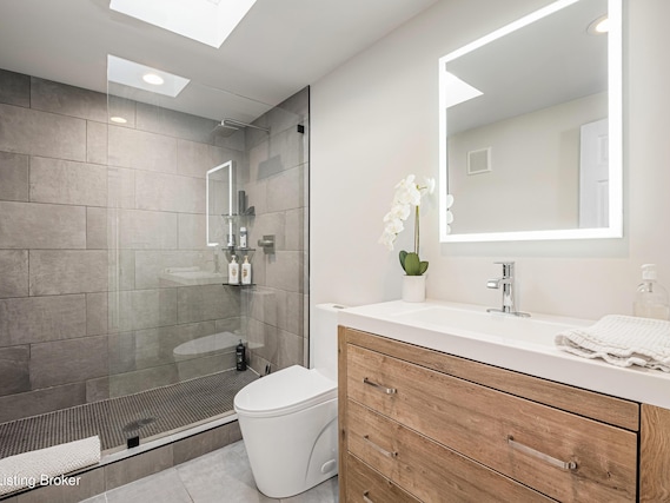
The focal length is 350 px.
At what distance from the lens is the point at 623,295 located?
45.8 inches

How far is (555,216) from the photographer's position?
133 cm

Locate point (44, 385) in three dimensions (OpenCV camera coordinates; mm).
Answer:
(-2027, 934, 2368)

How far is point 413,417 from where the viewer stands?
3.68ft

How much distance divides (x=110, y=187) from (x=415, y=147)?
1645mm

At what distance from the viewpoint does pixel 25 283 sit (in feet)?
7.62

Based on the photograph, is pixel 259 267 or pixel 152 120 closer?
pixel 152 120

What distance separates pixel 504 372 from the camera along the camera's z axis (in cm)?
90

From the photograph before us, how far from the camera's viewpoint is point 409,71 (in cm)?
181

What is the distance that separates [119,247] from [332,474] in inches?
66.6

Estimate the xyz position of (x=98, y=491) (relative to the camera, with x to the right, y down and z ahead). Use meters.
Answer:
(-1.18, 1.19, 1.70)

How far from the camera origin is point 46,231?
7.83 ft

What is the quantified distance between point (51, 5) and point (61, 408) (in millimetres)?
2495

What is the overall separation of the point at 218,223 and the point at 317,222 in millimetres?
671

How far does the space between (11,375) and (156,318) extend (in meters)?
1.22

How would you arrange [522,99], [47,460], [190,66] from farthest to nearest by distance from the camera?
[190,66] > [47,460] > [522,99]

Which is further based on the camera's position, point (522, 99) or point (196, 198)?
point (196, 198)

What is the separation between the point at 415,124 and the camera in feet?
5.83

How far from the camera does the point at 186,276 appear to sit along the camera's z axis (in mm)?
2116

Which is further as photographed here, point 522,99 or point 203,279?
point 203,279

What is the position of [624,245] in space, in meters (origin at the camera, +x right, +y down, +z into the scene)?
(0.95, -0.02, 1.17)

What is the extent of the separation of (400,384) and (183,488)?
1382 millimetres

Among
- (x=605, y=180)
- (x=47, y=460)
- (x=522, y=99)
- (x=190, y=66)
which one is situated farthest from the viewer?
(x=190, y=66)
